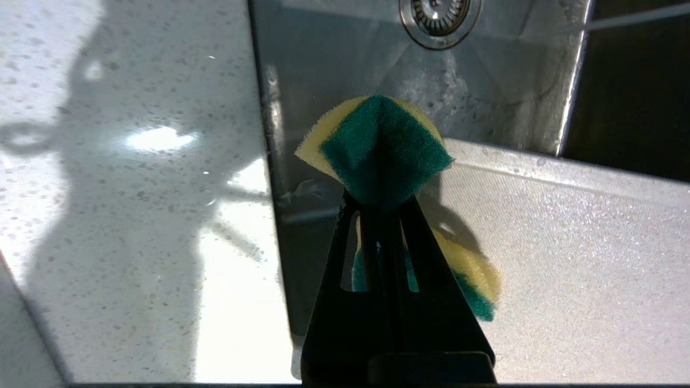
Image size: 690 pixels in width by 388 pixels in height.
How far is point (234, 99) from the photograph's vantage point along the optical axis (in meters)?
0.22

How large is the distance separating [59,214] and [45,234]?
0.02m

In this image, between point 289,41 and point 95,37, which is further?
point 289,41

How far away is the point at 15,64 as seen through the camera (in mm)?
182

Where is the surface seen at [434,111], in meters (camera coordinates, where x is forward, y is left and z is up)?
(0.510, -0.131, 0.130)

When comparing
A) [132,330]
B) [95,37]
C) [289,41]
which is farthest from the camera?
[289,41]

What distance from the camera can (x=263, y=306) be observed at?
27.0cm

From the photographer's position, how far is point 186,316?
10.11 inches

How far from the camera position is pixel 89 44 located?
18.8 centimetres

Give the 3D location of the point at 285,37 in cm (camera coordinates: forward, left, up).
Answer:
(41.0, 7.0, 19.2)

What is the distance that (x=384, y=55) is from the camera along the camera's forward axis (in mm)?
458

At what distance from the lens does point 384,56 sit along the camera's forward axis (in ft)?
1.51

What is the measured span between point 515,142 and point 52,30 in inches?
22.73

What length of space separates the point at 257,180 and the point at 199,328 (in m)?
0.12

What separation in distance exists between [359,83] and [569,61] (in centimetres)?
35.8

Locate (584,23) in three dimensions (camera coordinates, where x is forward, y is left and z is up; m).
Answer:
(0.521, -0.361, 0.268)

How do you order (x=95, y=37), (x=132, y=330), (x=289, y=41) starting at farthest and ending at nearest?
(x=289, y=41)
(x=132, y=330)
(x=95, y=37)

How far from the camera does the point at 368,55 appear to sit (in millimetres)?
452

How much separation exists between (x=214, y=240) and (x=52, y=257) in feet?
0.32

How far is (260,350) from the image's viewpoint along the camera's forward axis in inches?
11.18

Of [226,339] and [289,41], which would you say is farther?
[289,41]

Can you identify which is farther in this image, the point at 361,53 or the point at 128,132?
the point at 361,53
